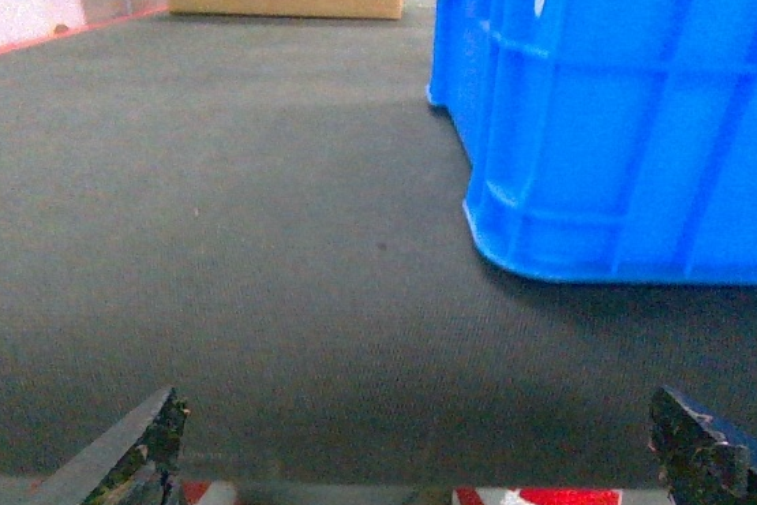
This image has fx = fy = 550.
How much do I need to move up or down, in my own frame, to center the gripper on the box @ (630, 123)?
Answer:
Up 2.1 centimetres.
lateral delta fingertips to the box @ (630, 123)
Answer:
Right 8.3 centimetres.
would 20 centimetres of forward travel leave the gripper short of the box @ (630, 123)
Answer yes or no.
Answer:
No.
